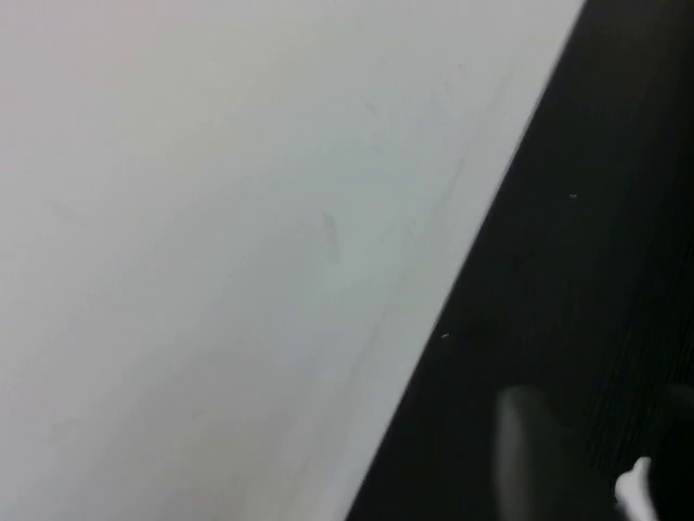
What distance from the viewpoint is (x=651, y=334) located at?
482 mm

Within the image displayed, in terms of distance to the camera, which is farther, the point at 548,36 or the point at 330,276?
the point at 548,36

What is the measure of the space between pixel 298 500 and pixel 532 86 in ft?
1.398

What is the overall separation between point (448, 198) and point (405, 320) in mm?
103

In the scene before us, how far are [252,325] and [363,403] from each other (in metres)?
0.151

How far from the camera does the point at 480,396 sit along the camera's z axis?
1.598 ft

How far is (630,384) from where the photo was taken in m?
0.462

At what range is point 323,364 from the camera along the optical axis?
42.7 cm

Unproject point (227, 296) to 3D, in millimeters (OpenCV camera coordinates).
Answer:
(-61, 15, 330)

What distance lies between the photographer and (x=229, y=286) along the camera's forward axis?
328 mm

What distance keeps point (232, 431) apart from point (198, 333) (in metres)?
0.075

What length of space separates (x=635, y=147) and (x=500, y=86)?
0.152 metres

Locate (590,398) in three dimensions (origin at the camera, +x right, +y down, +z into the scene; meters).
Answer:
(0.168, 0.092, 0.462)

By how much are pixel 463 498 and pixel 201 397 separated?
207mm

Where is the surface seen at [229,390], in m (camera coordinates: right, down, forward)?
(-0.064, 0.066, 0.354)

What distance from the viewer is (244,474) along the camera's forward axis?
383mm

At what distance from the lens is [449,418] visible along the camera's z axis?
48.3 cm

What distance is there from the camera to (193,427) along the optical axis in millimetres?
335

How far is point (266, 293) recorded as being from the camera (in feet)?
1.167

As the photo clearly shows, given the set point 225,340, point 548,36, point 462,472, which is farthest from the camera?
point 548,36

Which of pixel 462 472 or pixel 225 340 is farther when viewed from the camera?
pixel 462 472

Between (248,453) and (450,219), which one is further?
(450,219)

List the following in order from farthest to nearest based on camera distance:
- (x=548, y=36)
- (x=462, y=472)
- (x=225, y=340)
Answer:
(x=548, y=36) > (x=462, y=472) > (x=225, y=340)
